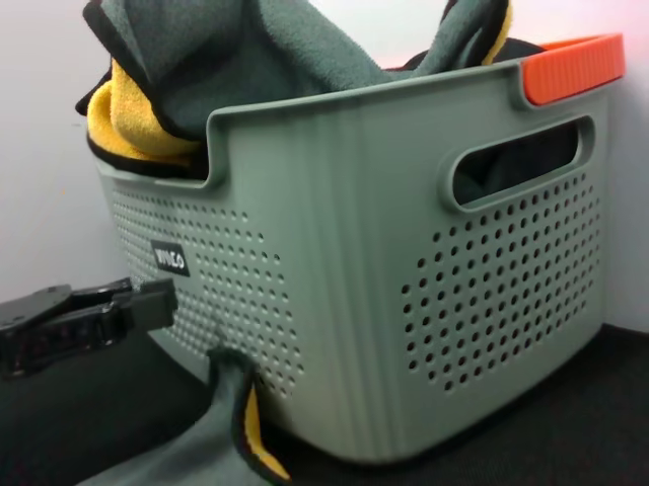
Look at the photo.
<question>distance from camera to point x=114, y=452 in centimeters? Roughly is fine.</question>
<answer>Approx. 38 cm.</answer>
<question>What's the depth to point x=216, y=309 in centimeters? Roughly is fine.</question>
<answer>Approx. 38 cm.</answer>
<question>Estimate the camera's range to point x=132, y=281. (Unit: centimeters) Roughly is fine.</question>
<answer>Approx. 54 cm.</answer>
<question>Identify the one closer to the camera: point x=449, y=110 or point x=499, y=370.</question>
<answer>Point x=449, y=110.</answer>
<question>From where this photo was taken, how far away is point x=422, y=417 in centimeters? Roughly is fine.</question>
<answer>Approx. 32 cm.</answer>
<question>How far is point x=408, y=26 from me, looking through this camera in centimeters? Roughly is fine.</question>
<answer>Approx. 48 cm.</answer>
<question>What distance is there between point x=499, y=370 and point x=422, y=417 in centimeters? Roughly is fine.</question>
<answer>Approx. 6 cm.</answer>
